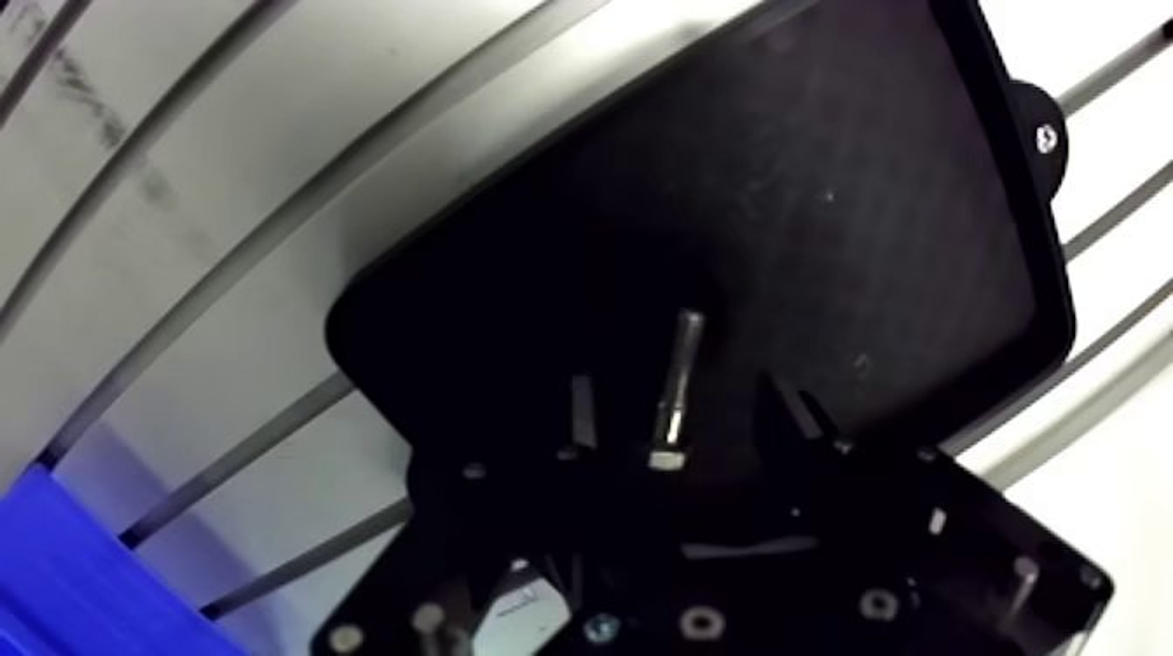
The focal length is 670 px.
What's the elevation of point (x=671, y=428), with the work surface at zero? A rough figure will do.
17 millimetres
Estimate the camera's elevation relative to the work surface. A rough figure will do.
175 millimetres
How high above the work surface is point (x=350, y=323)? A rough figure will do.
16 millimetres
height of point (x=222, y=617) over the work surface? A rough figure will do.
0 millimetres
